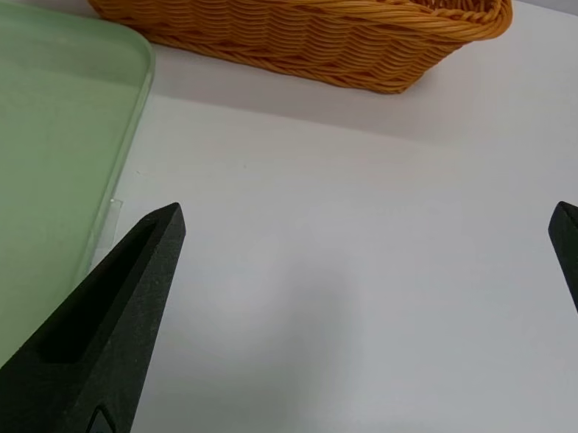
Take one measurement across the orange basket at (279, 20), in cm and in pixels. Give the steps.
Physical span ~ 23.3 cm
Edges: (140, 32), (503, 32)
Span in pixels = 503 - 140 = 363 px
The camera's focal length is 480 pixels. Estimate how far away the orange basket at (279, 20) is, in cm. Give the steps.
Depth = focal length * physical span / span in pixels = 480 * 23.3 / 363 = 30.8 cm
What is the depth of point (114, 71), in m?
0.31
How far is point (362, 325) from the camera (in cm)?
26.0
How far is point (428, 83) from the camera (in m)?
0.37
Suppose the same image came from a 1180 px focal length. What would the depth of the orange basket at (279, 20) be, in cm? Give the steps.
Depth = focal length * physical span / span in pixels = 1180 * 23.3 / 363 = 75.7 cm
